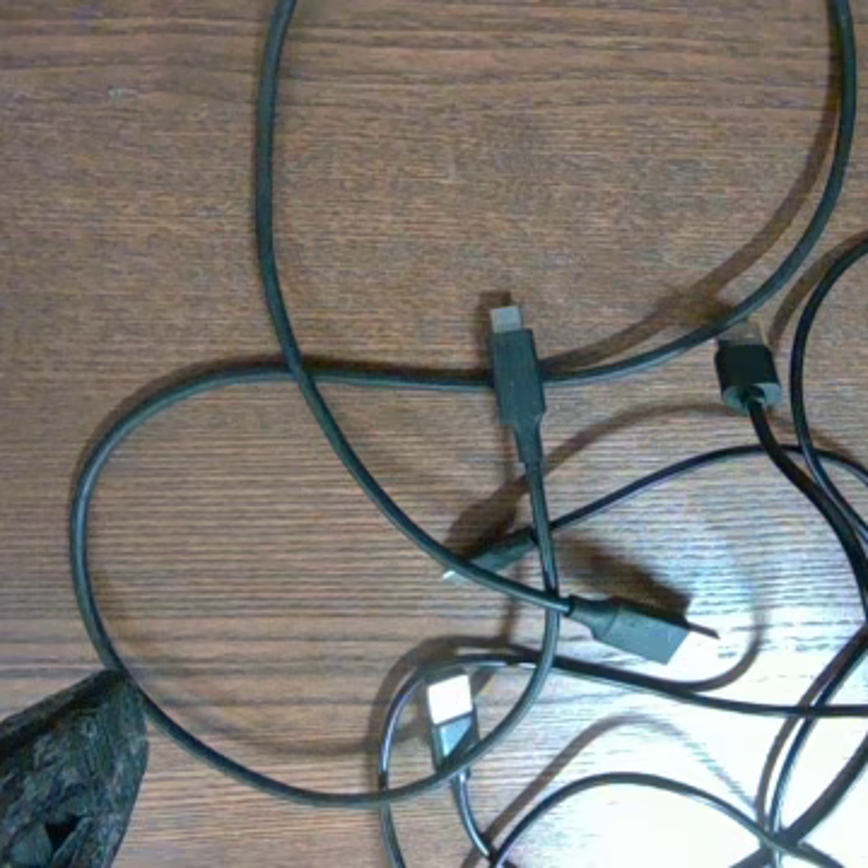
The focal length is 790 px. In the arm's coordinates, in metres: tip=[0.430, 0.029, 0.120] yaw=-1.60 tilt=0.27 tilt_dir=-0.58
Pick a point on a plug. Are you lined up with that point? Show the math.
Plug: at (743, 358)
Spot straight below the gripper: (462, 468)
Offset right in the picture: about 0.073 m
Offset up in the picture: about 0.031 m
Picture right, in the arm's axes = (cos(yaw), sin(yaw)) = (cos(-1.60), sin(-1.60)) = (-0.029, -1.000)
Picture up, in the arm's axes = (-sin(yaw), cos(yaw)) = (1.000, -0.029)
Move = offset right * picture right + offset up * picture up = 0.073 * (-0.029, -1.000) + 0.031 * (1.000, -0.029) = (0.029, -0.074) m
Goal = tip + move = (0.430, 0.029) + (0.029, -0.074) = (0.459, -0.045) m
Length of the move = sqrt(0.029^2 + (-0.074)^2) = 0.079 m
Lined up (within 0.02 m)? 0.079 >= 0.02, so no
